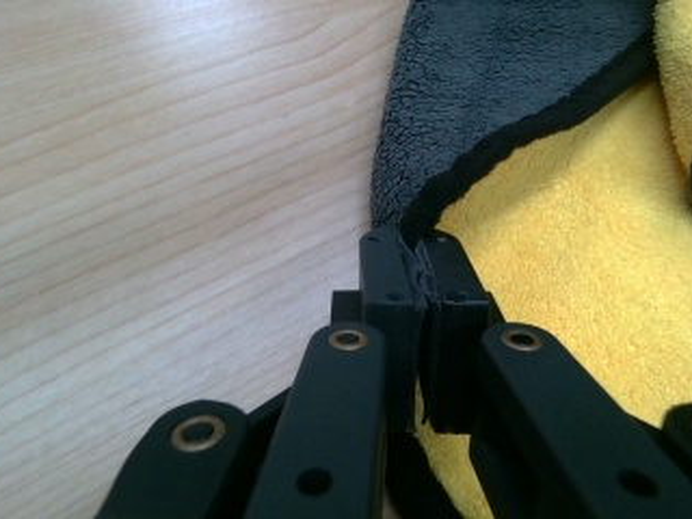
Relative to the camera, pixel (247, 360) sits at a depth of 11 cm.
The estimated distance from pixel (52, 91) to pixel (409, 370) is 13 cm.
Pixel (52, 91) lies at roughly 14 cm from the camera.
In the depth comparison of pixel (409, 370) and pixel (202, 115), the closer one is pixel (409, 370).
